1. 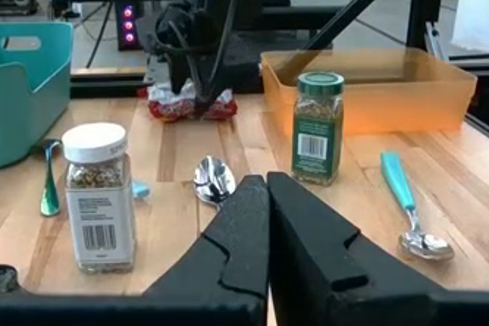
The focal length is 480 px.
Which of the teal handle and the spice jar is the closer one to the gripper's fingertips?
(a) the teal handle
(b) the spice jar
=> b
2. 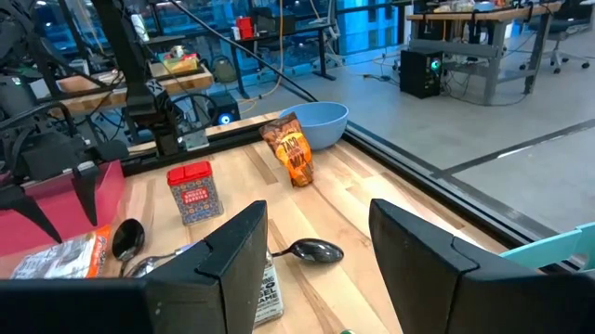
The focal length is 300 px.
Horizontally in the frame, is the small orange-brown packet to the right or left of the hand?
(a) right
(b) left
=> b
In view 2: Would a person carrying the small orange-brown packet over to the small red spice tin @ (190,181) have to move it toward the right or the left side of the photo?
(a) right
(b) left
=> b
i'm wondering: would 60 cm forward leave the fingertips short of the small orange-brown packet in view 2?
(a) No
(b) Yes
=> a
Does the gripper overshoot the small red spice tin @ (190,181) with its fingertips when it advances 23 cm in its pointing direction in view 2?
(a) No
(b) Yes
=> a
